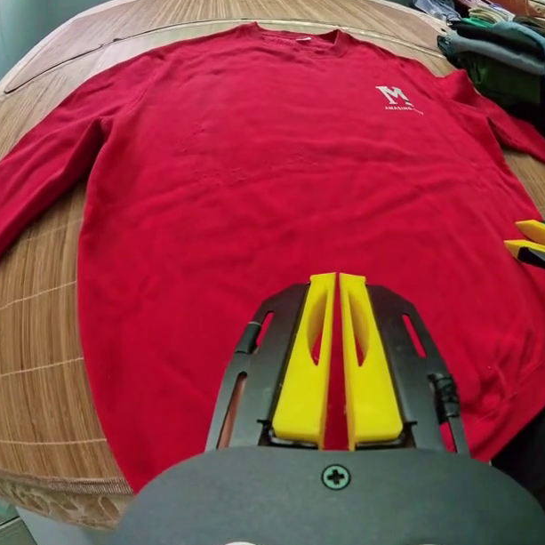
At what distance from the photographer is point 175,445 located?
0.15 meters

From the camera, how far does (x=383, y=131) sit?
0.963 ft

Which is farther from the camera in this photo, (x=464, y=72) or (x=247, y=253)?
(x=464, y=72)

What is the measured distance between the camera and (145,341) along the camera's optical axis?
0.595 ft

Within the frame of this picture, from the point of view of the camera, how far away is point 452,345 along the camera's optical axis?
18.4 cm

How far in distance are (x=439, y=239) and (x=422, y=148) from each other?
16.0cm

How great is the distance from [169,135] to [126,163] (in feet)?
0.19

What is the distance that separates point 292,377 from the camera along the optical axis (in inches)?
2.93

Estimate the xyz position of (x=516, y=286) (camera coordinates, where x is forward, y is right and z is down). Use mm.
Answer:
(208, 297, 15)

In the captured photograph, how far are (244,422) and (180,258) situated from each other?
0.551 feet

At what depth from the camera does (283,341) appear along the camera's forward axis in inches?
3.40

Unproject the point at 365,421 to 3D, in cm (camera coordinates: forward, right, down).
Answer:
(5.8, 2.4, 4.2)

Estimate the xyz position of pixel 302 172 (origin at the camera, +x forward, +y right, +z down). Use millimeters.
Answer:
(248, 28, -104)

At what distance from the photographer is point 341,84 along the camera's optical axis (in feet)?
1.07

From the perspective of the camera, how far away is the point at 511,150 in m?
0.34

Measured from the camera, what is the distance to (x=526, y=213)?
26.0 centimetres

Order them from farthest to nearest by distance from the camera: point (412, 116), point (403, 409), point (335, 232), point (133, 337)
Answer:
1. point (412, 116)
2. point (335, 232)
3. point (133, 337)
4. point (403, 409)

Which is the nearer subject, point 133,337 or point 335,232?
point 133,337

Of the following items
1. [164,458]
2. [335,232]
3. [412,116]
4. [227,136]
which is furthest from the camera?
[412,116]

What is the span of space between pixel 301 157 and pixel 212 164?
0.310ft

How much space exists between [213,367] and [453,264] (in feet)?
0.82

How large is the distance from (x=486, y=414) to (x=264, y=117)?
1.366 feet

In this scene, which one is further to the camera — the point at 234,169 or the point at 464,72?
the point at 464,72
